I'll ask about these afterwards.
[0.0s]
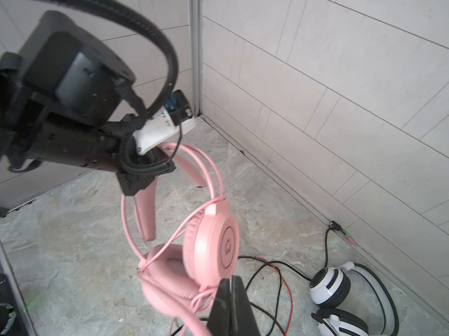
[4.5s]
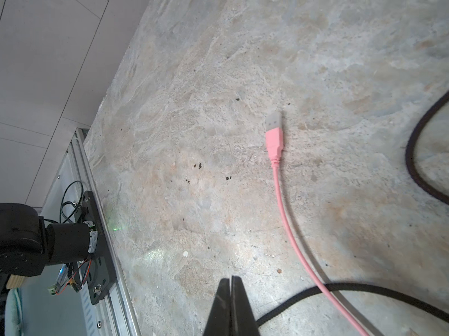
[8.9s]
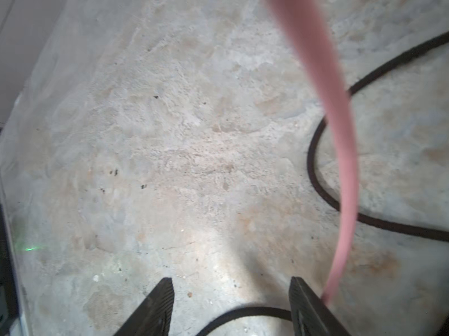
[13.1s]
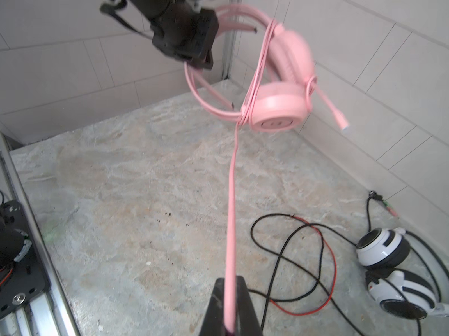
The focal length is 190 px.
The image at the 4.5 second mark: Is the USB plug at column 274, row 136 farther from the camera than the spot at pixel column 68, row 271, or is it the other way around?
The spot at pixel column 68, row 271, by depth.
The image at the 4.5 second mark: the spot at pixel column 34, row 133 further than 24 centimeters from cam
Yep.
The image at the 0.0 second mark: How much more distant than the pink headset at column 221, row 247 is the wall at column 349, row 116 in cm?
20.9 centimeters behind.
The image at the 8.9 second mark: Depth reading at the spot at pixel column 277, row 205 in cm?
I'd estimate 12.2 centimeters.
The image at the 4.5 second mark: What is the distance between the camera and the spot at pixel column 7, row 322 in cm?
Maybe 55.2 centimeters.
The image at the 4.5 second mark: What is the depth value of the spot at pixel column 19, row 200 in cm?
I'd estimate 55.2 centimeters.
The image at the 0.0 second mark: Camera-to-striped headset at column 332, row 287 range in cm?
Around 40.8 centimeters.
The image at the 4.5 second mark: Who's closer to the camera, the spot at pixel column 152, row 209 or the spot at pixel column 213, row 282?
The spot at pixel column 213, row 282 is nearer the lens.
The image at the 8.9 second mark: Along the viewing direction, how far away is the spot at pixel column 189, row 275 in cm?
Estimated at 14.1 centimeters.
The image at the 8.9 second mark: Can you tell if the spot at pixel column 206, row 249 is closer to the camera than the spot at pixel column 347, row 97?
Nope.
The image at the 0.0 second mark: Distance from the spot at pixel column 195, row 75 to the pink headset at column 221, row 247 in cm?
approx 69.9 centimeters
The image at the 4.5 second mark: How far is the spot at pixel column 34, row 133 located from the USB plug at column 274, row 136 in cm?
It's about 59.8 centimeters.
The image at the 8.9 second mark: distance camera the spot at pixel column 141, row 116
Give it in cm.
Looks like 20.7 centimeters.
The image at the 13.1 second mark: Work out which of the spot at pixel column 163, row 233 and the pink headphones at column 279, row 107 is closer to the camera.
The pink headphones at column 279, row 107 are in front.
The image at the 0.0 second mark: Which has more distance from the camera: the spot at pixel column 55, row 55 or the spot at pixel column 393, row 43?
the spot at pixel column 393, row 43
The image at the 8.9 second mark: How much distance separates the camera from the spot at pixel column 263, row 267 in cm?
11.8 centimeters from the camera.
